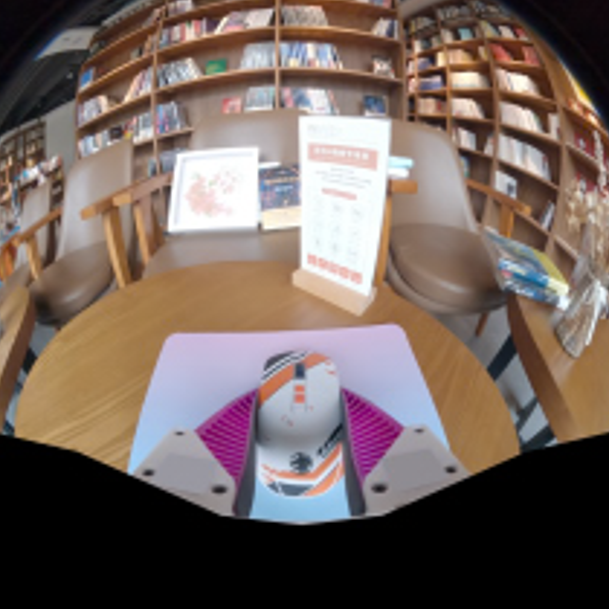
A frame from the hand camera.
### what depth is the point at (274, 459) at
Use cm.
13 cm

### Tell me the distance from the viewpoint to the point at (111, 323). Use cm.
27 cm

### Quick check: how far is the point at (111, 323) from the point at (369, 323) (cm)?
33 cm

### What's the depth of the point at (427, 352) in this frame (cm)?
25 cm

### Let me know the depth of the point at (369, 323). Use cm.
28 cm

### Camera-to-point at (140, 390) range (cm)?
20 cm

### which of the point at (404, 181) and the point at (230, 247) does the camera see from farther away
the point at (230, 247)

### Give the 3D distance separating the point at (230, 247) and the point at (274, 459). Use cm.
58 cm

